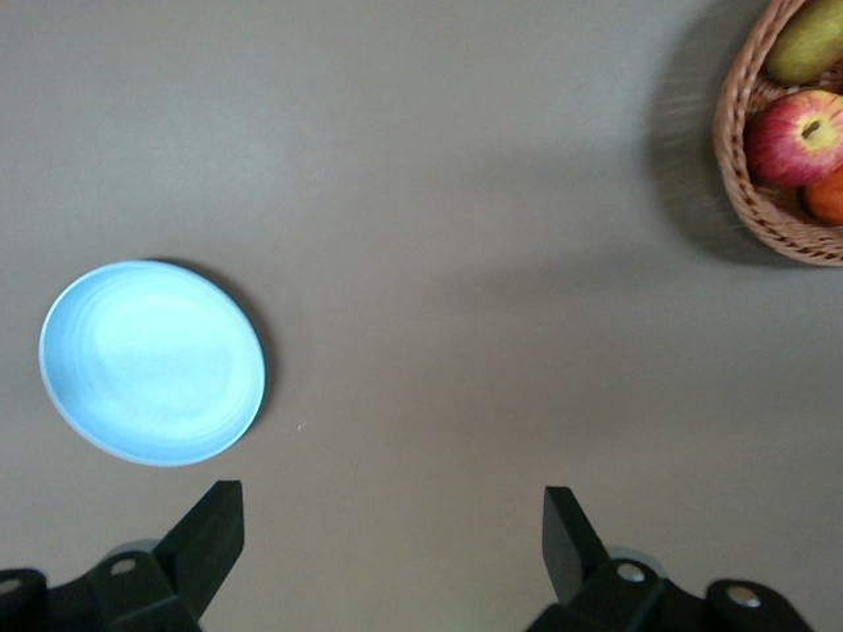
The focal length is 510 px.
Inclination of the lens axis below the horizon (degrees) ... 74
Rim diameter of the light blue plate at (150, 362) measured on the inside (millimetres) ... 189
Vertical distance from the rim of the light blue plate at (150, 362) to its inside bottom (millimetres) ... 19
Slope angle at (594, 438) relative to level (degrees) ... 0
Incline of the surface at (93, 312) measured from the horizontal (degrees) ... 20
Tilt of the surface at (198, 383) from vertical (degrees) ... 88
